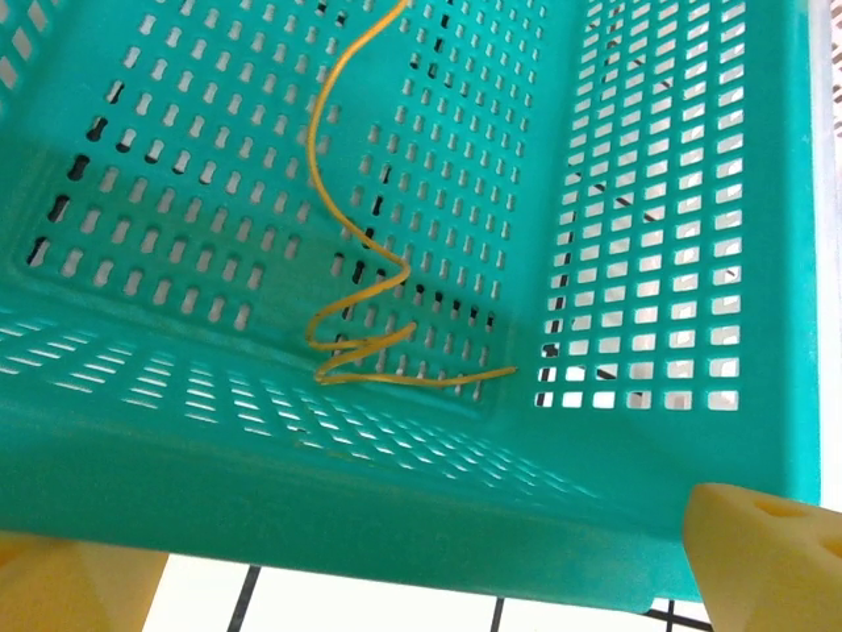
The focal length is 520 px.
Prompt: how much further forward from fingertips to the teal basket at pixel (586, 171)
Give it in mm.
Response: 178 mm

Prompt: For the next grasp on the teal basket, shift left or shift right?
Response: right

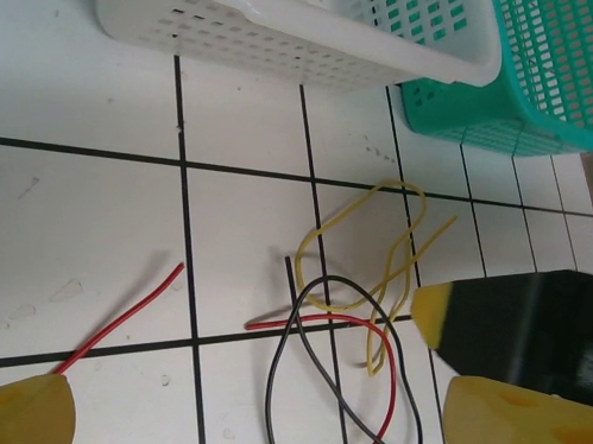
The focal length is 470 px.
Prompt: how much further forward from fingertips to the white basket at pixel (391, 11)
Give it in mm.
Response: 311 mm

Prompt: For the next grasp on the white basket, shift left or shift right?
Response: right

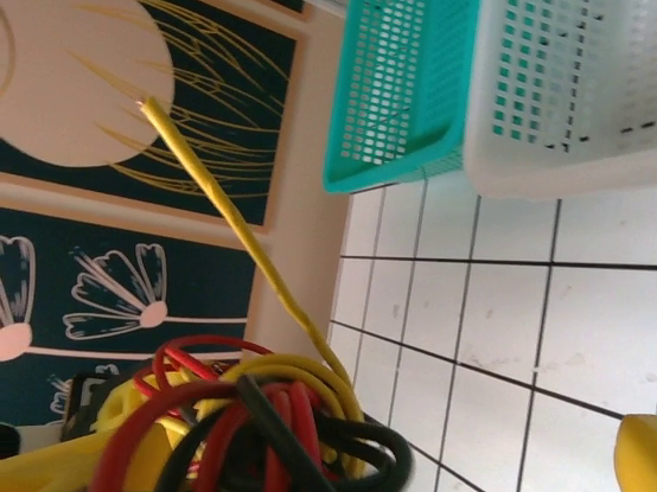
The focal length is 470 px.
Prompt: how much further forward from fingertips to the white basket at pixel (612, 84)
Give it in mm.
Response: 292 mm

Prompt: For the next grasp on the white basket, shift left or shift right?
Response: right

